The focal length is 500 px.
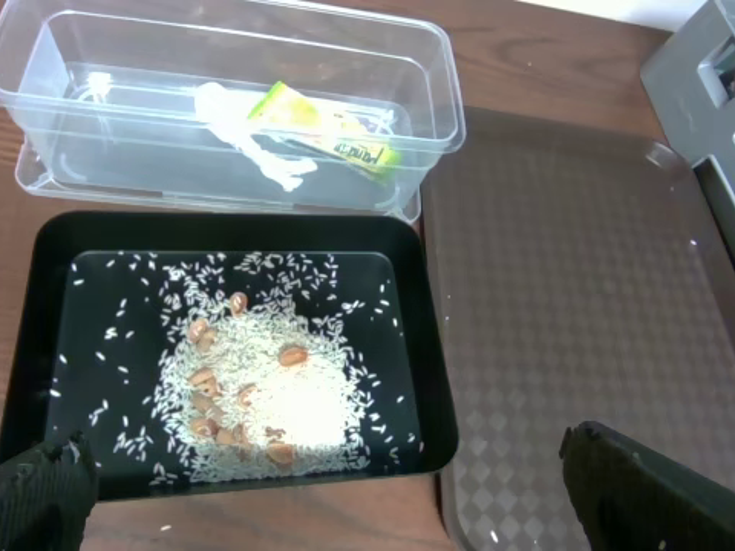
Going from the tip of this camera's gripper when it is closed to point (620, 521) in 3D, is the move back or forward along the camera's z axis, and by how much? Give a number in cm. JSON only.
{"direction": "back", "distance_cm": 1.8}

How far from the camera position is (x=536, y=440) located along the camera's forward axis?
376mm

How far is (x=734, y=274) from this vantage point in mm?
488

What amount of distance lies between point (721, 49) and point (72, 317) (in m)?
0.641

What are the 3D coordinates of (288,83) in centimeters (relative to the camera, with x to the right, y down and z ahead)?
(-7.0, -17.0, 43.5)

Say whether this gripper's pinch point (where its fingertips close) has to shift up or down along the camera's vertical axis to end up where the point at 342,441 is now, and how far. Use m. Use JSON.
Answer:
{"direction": "down", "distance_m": 0.079}

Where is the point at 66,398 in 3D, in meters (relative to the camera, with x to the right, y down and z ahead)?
(-0.195, 0.080, 0.304)

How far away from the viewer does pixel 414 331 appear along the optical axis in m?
0.382

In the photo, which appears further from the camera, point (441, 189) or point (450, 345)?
point (441, 189)

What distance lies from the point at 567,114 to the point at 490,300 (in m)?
0.260

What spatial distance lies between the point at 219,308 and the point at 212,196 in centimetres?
9.5

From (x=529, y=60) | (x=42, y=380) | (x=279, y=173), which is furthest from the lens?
(x=529, y=60)

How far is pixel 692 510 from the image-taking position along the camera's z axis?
0.213 ft

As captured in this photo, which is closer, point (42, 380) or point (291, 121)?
point (42, 380)

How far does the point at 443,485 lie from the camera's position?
34.0 cm

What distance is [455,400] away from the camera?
0.374 meters

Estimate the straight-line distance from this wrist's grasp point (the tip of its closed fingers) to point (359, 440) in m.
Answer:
0.260

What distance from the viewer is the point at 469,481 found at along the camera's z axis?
0.350 metres

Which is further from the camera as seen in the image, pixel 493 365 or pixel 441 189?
pixel 441 189

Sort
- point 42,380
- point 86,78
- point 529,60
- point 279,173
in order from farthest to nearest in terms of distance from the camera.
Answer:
1. point 529,60
2. point 86,78
3. point 279,173
4. point 42,380

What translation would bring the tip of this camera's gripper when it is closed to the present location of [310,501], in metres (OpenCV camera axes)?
(-0.029, 0.113, 0.225)

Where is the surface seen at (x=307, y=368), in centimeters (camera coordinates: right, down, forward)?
(-4.3, 6.6, 35.1)

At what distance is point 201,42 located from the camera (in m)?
0.393

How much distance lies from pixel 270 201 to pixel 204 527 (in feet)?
0.793

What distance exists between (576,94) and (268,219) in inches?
15.60

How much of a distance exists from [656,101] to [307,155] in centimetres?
45.7

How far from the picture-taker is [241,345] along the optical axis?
13.68 inches
